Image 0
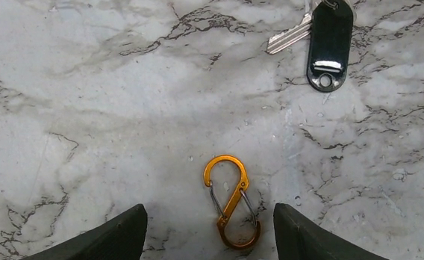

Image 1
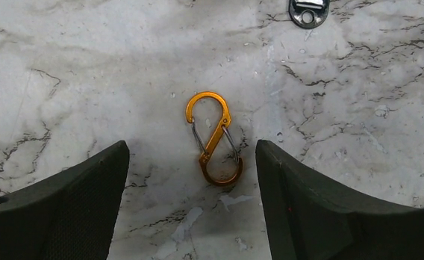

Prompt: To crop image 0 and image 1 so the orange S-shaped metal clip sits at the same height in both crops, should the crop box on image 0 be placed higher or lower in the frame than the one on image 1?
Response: lower

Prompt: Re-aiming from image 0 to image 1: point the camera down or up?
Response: down

